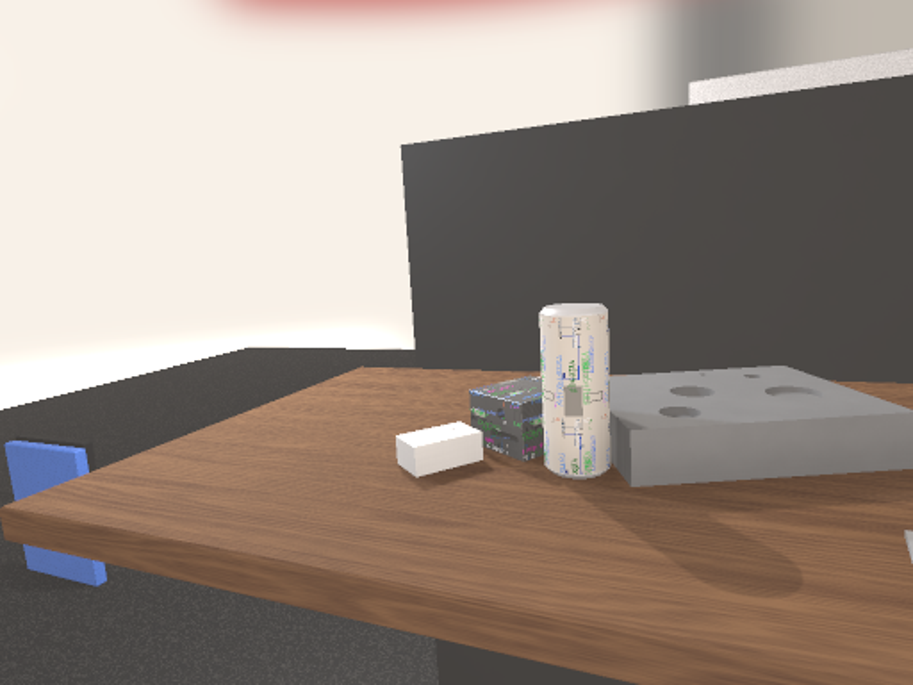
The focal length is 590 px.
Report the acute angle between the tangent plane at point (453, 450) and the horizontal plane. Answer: 90°
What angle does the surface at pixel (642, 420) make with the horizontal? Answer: 0°
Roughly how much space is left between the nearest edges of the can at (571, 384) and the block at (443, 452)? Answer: 0.06 m
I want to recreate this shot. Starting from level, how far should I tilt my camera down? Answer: 9°
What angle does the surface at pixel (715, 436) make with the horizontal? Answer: 90°
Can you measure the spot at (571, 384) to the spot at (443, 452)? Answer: 0.13 m
